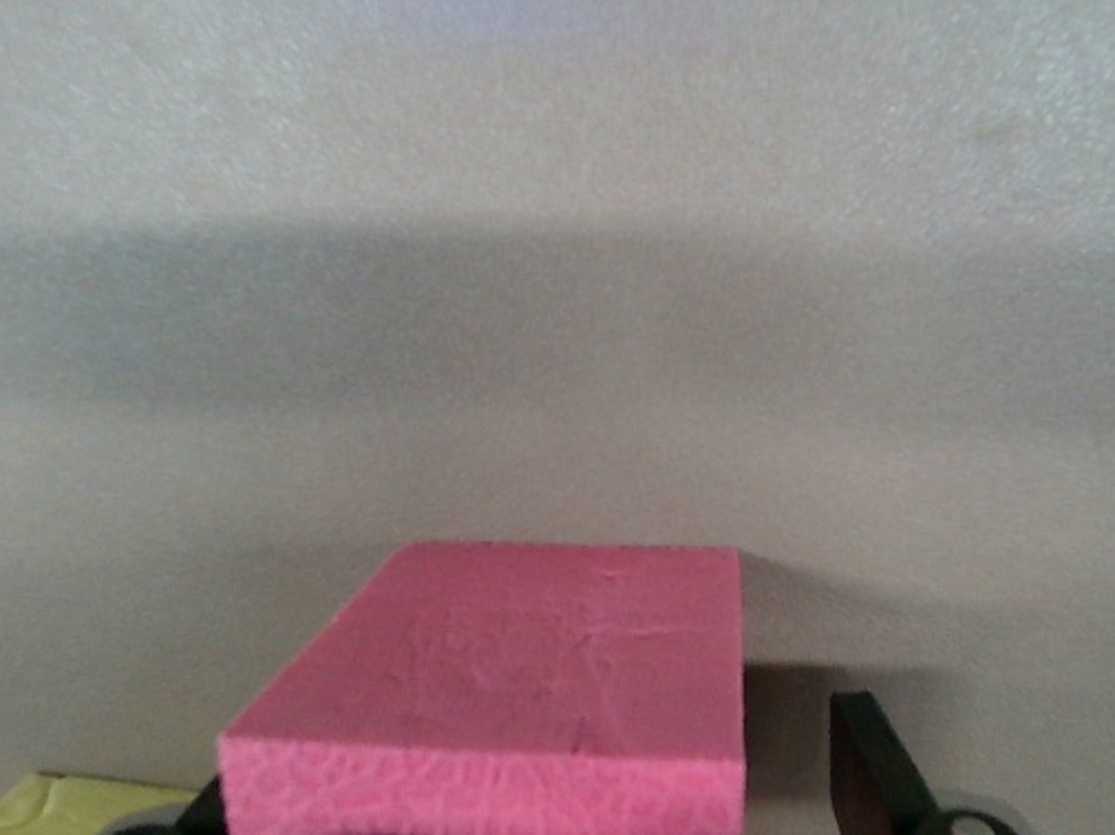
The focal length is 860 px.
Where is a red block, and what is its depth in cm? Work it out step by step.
Location: (504, 738)
Edge pixels: (226, 732), (740, 732)
Span in pixels = 740 − 226 = 514 px
True span ≈ 6.0 cm
Depth = focal length × true span ÷ span in pixels = 860 × 6.0 ÷ 514 = 10.0 cm
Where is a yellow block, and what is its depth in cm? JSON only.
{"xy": [47, 820], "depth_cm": 16.8}
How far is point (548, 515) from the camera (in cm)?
14.9
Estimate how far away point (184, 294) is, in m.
0.146
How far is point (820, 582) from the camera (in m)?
0.148
